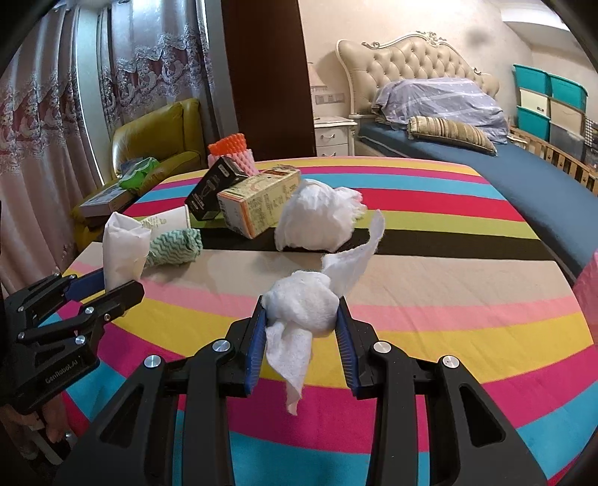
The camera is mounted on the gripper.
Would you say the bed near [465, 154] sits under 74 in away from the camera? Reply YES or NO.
YES

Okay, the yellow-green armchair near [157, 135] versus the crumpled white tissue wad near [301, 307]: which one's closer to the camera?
crumpled white tissue wad

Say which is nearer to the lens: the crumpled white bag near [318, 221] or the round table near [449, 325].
round table

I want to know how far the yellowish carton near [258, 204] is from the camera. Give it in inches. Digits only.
9.8

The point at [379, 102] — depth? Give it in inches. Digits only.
55.1

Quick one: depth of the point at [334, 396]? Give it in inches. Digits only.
4.7

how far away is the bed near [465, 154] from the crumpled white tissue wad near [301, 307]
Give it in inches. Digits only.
50.1

